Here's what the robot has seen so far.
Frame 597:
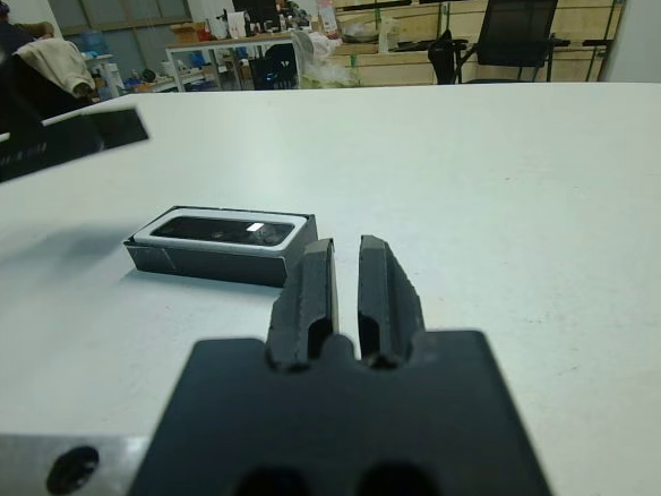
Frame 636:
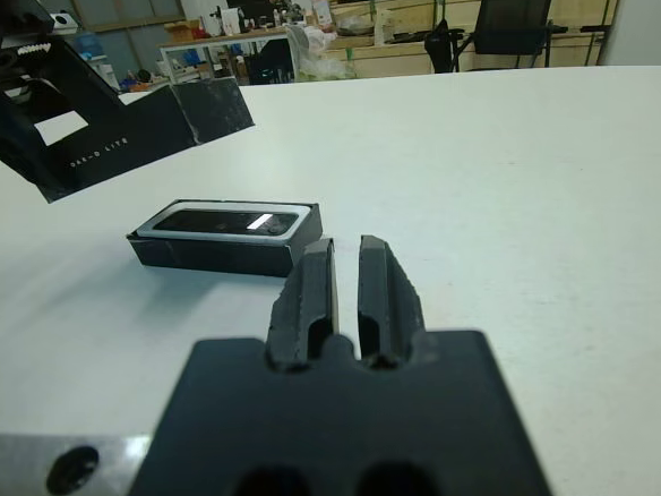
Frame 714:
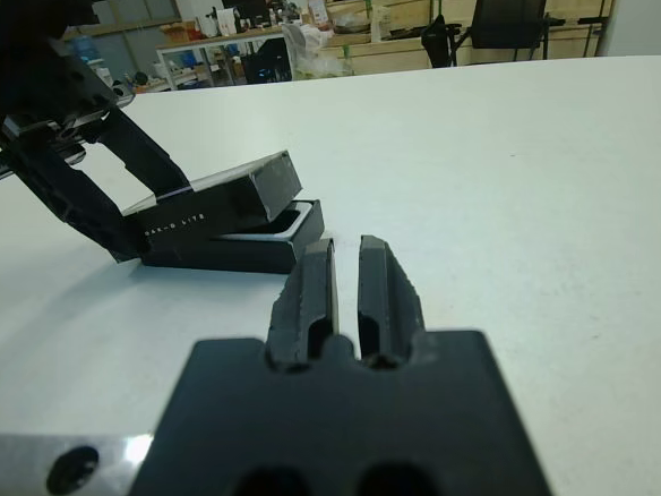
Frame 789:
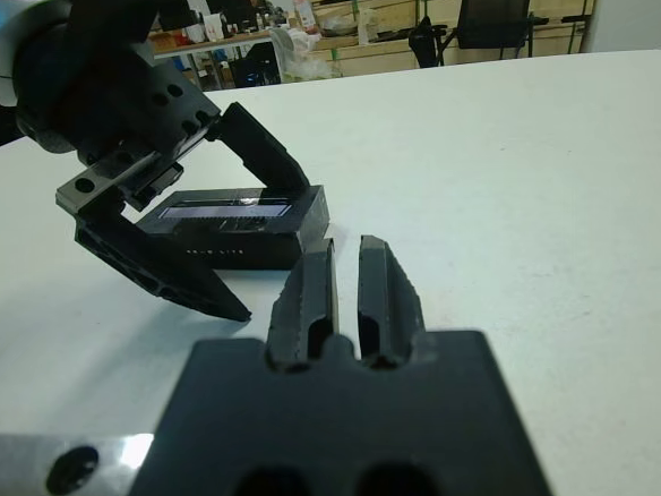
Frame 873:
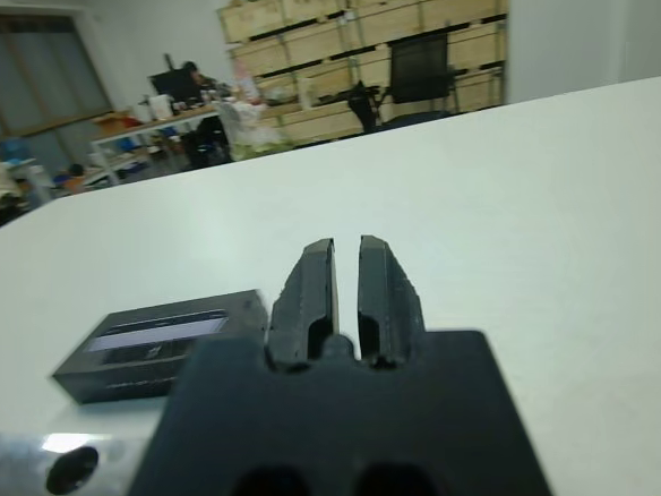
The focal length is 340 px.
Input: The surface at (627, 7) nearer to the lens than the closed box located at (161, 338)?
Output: no
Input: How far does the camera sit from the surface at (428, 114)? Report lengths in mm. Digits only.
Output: 2161
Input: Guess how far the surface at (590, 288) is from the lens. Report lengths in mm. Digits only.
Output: 184
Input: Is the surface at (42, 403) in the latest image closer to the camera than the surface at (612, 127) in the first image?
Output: yes
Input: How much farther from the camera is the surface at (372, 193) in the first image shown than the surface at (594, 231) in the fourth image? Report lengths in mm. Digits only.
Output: 104
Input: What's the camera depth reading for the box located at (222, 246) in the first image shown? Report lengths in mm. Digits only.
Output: 193
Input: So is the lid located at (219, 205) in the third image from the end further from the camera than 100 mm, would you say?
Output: yes
